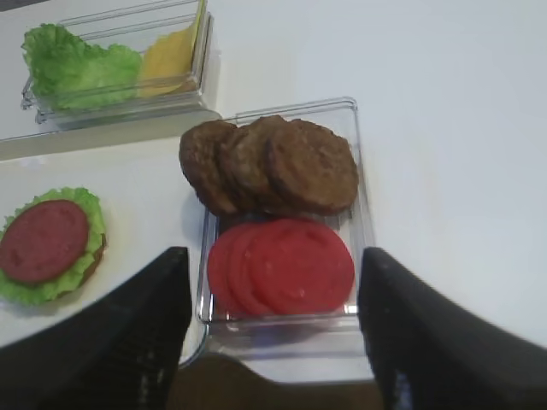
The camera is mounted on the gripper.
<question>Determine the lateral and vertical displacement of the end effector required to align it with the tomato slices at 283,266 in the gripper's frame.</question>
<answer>7 mm to the right, 102 mm down</answer>
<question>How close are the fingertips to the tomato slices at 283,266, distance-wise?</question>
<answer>198 mm</answer>
